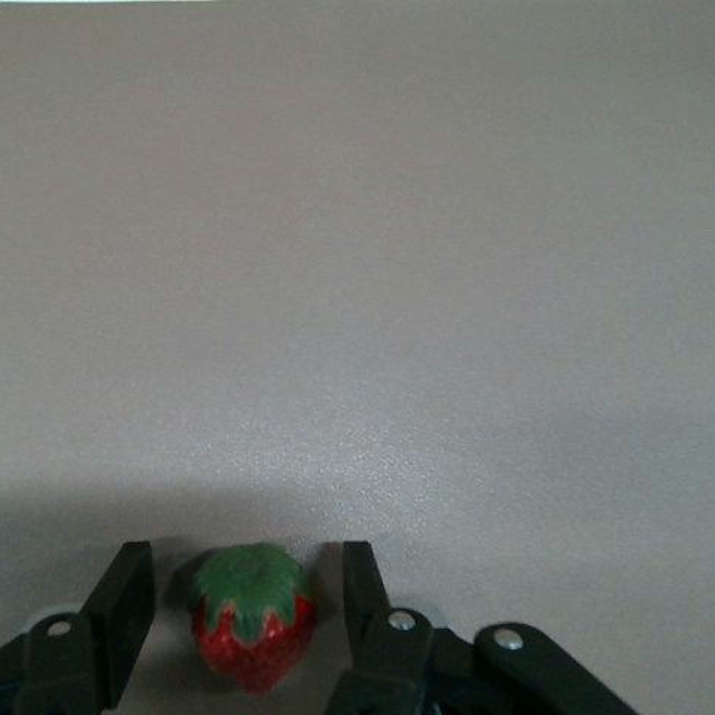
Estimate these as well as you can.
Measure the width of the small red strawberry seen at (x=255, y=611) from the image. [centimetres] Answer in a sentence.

The physical width of the small red strawberry seen at (x=255, y=611) comes out to 3.2 cm.

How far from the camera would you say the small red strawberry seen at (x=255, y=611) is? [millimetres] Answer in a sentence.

From where the picture was taken, the small red strawberry seen at (x=255, y=611) is about 134 mm away.

